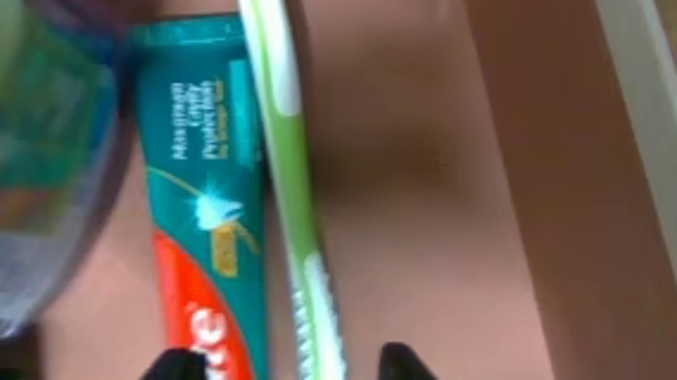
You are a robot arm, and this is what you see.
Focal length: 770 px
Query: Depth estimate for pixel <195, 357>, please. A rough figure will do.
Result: 9 centimeters or so.
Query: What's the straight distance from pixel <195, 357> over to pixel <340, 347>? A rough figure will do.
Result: Around 9 centimeters.
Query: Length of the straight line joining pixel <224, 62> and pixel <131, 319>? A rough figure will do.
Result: 7 centimeters
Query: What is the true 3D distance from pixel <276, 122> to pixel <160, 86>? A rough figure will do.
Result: roughly 3 centimeters
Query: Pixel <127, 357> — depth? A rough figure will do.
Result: It's 18 centimeters away.
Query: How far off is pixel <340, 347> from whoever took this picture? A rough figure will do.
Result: 18 centimeters or so.
